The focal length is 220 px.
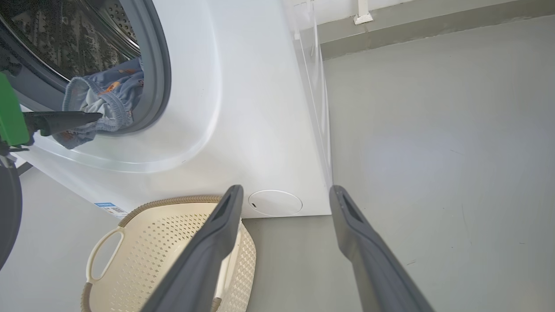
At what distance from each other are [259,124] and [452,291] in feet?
1.220

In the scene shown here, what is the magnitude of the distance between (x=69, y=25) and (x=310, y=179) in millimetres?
678

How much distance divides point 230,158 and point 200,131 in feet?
0.195

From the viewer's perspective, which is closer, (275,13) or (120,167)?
(275,13)

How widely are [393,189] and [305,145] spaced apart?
10.40 inches

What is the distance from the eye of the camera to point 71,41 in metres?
0.499

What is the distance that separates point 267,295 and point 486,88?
0.726m

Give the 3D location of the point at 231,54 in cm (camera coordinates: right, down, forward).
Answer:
(-4.5, -10.1, 21.5)

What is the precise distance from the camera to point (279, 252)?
0.434 meters

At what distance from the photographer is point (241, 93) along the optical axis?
247 millimetres

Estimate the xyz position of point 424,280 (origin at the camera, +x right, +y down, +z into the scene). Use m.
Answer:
(0.230, 0.194, 0.327)

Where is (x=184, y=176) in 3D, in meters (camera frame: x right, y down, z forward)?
(-0.163, 0.037, 0.387)

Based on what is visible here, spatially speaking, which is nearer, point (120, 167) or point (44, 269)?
point (120, 167)

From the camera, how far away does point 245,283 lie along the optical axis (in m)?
0.354

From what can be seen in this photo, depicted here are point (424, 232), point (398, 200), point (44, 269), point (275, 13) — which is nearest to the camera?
point (275, 13)

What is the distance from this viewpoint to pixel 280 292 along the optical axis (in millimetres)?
386

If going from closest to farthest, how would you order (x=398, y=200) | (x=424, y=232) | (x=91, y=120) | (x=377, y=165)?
(x=91, y=120) < (x=424, y=232) < (x=398, y=200) < (x=377, y=165)

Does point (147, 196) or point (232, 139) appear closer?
point (232, 139)

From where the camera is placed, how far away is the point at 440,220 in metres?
0.377

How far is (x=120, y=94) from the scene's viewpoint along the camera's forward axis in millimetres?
304

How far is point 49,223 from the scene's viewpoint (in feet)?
2.450

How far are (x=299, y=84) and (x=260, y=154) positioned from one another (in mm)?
127

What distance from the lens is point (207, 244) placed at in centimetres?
6.5
